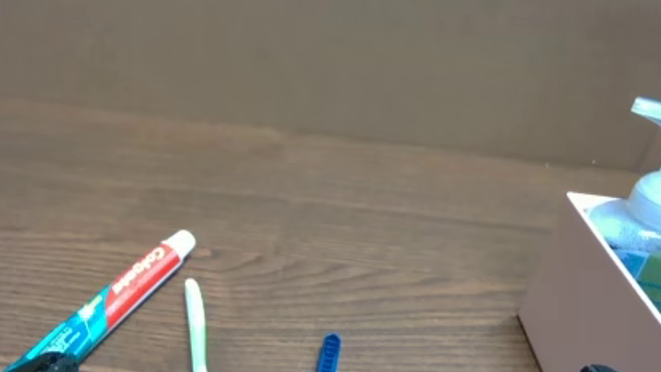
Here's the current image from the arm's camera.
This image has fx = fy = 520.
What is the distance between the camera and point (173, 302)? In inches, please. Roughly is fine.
14 inches
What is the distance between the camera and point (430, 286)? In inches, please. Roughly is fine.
15 inches
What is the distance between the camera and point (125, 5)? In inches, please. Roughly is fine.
22 inches
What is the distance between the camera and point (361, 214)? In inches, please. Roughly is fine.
19 inches
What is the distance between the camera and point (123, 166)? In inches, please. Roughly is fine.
20 inches
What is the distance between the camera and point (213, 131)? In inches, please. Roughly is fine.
23 inches
